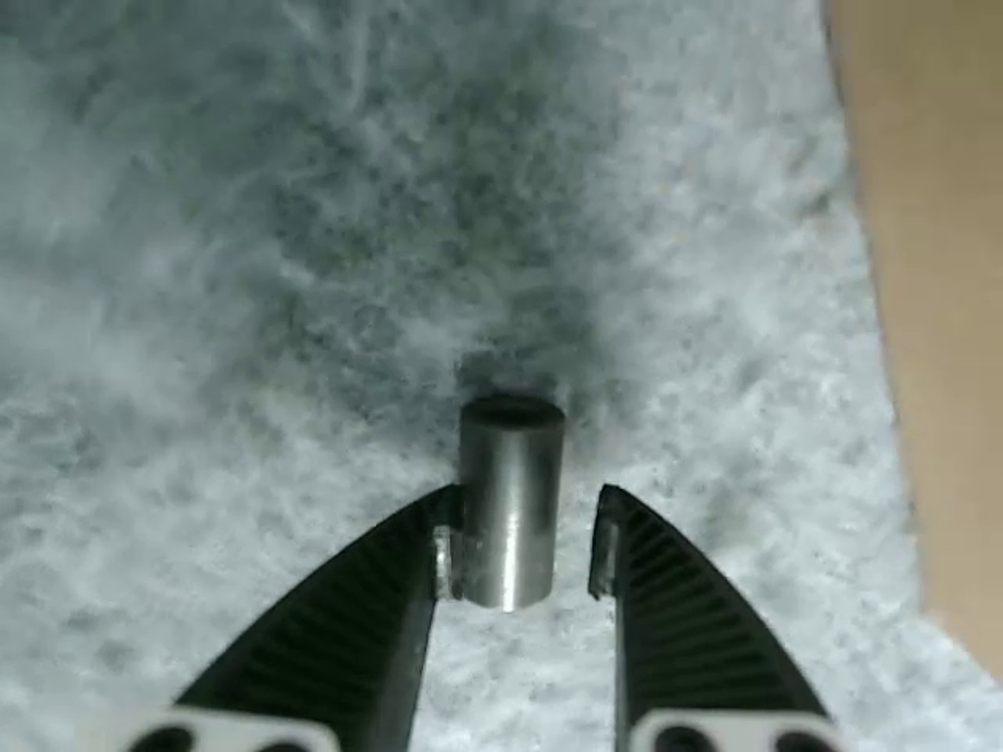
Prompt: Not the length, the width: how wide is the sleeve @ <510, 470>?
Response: About 16 millimetres across.

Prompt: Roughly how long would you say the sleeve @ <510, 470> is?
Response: It's about 36 millimetres long.

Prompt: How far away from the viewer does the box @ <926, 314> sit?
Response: It's about 117 millimetres away.

